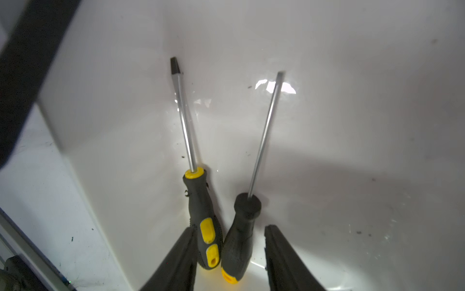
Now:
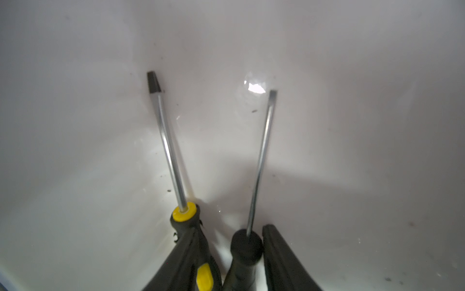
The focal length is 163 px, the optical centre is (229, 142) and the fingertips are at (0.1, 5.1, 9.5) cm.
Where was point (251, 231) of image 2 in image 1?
[252, 194]
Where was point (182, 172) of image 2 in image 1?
[194, 142]
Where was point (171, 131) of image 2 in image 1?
[186, 105]
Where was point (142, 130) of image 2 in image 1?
[164, 104]
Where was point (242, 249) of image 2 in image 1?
[244, 206]
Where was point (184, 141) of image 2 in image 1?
[196, 114]
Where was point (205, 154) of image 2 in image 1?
[215, 128]
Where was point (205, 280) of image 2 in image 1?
[208, 231]
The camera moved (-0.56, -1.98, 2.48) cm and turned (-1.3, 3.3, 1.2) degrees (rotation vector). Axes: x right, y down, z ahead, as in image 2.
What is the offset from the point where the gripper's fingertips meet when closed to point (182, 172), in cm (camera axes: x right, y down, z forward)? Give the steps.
In image 1: (194, 142)
Lens distortion: small
Corrected for the turn = (194, 142) rotated by (1.3, -3.3, -1.2) degrees = (184, 139)
Disparity in y = 139 − 172 = -33 px
Pixels from centre = 139 − 142 = -3 px
Depth = (focal length × move down − pixels from centre × move ahead) ÷ disparity = (163 × (-1.98) − (-3) × 2.48) ÷ (-33) = (-322.74 − (-7.44)) ÷ (-33) = -315.3 ÷ (-33) = 9.6 cm
Right of the camera ≈ -2.8 cm
Down from the camera ≈ 1.6 cm
From the fingertips = (right, down, depth) − fingertips = (-2.8, 1.6, 9.6) − (0.1, 5.1, 9.5) = (-2.9, -3.5, 0.1) cm
Between the fingers? no
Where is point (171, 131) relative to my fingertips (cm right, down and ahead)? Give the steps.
In image 1: (186, 105)
Lens distortion: small, but non-square pixels can throw off triangulation
Estimated depth ≈ 8.6 cm
Right of the camera = (x − centre x) × depth ÷ focal length = (171 − 229) × 8.6 ÷ 163 = -3.1 cm
Down from the camera = (y − centre y) × depth ÷ focal length = (131 − 142) × 8.6 ÷ 163 = -0.6 cm
From the fingertips = (right, down, depth) − fingertips = (-3.1, -0.6, 8.6) − (0.1, 5.1, 9.5) = (-3.2, -5.7, -0.9) cm
Between the fingers? no
